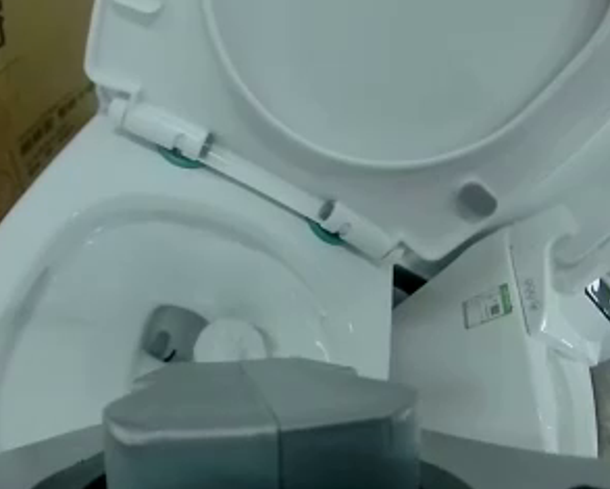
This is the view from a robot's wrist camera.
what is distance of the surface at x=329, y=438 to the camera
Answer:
Its depth is about 5.3 cm.
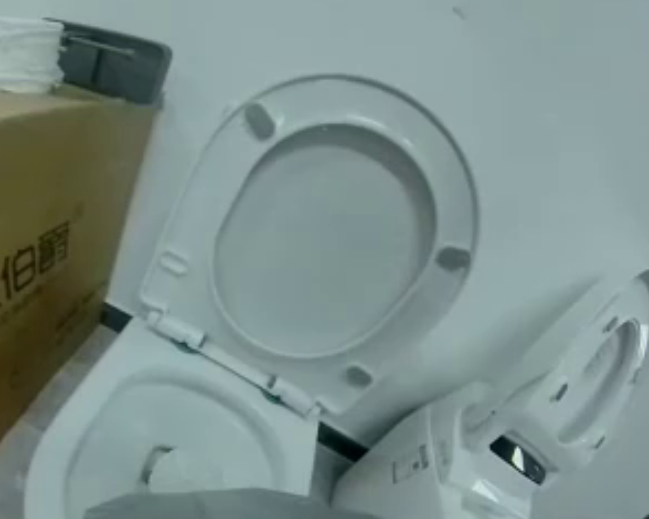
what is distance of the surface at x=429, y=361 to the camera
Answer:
Its depth is about 86.0 cm.
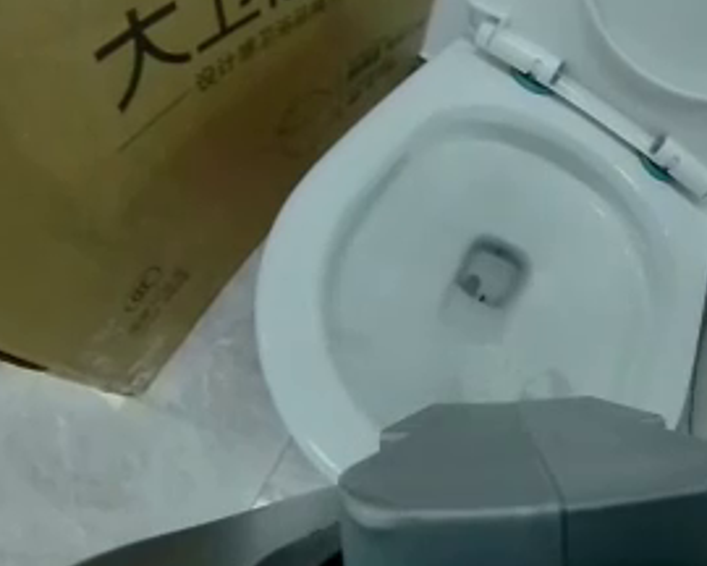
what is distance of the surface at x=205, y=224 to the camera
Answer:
Its depth is about 54.3 cm.
